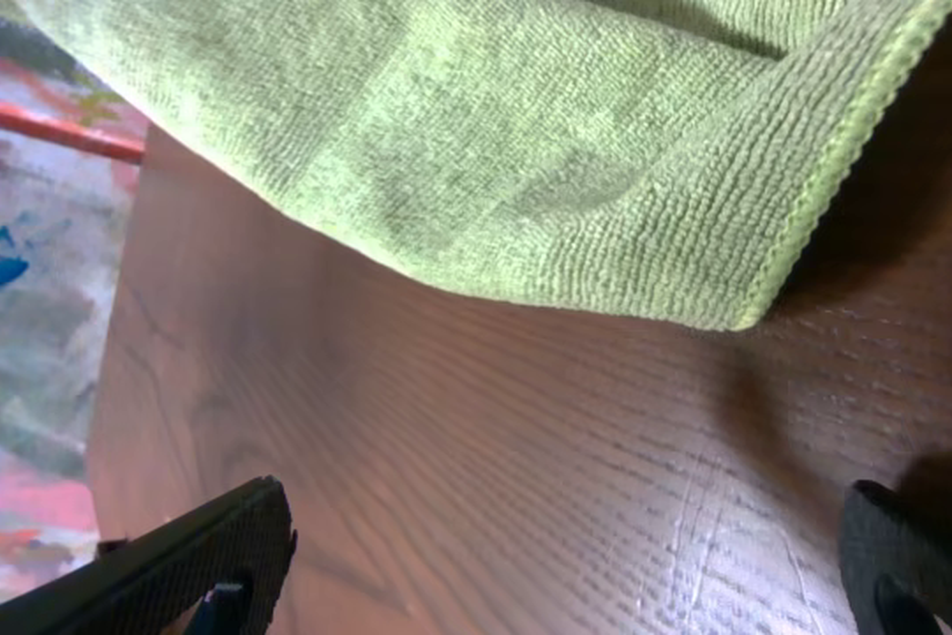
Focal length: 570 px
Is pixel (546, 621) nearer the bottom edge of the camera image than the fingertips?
Yes.
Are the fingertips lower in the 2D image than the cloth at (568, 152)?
Yes.
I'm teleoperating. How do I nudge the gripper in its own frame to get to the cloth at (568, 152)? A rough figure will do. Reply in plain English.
The cloth is 0 inches right, 2 inches up and 3 inches forward.
